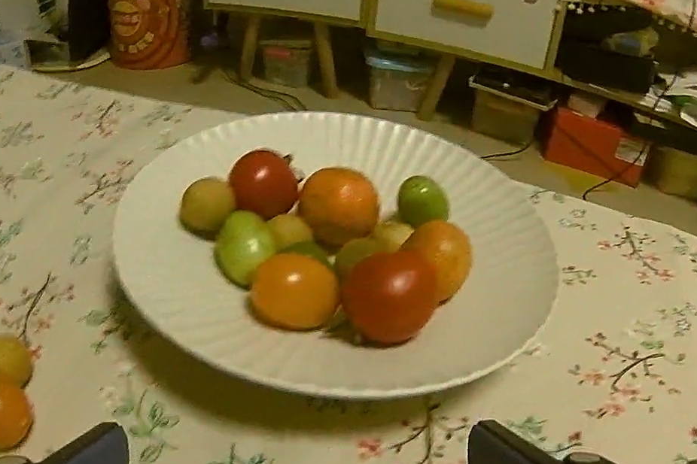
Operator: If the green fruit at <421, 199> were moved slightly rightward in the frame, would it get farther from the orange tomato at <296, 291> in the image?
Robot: yes
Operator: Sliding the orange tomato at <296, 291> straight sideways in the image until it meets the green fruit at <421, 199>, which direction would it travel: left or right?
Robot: right
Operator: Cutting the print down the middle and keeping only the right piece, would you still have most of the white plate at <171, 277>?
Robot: no
